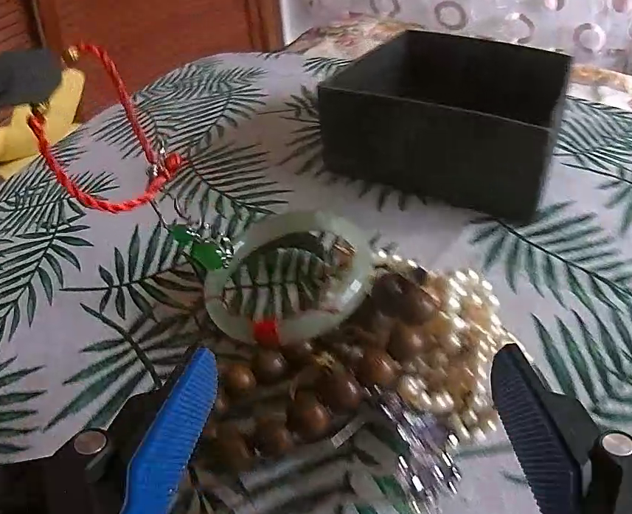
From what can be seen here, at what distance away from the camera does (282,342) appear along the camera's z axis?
159mm

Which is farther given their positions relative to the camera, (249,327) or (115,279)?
(115,279)

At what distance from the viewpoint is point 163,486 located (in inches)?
2.99

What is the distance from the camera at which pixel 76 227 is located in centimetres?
26.6

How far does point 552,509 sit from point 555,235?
0.172 metres

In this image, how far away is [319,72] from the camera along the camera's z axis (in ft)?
1.313

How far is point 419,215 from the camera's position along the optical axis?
0.233 m

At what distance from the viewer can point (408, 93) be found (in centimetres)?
32.0

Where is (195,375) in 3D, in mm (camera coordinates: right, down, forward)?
(-28, 28, 101)

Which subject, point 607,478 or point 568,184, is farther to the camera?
point 568,184

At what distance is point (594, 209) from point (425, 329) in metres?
0.144

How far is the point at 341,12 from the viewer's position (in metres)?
2.067

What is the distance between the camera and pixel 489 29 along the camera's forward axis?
1776mm

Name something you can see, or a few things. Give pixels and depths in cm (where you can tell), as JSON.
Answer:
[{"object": "green pendant", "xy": [202, 248]}, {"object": "open black box", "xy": [442, 122], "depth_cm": 20.4}, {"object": "red cord", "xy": [90, 188]}, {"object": "pale jade bangle", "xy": [290, 272]}]

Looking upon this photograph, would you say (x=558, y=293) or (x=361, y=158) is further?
(x=361, y=158)

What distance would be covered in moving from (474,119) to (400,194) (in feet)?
0.220

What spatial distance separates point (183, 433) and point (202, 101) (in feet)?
1.164

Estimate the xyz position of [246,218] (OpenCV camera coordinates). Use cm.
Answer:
(-3.8, -2.1, 24.9)
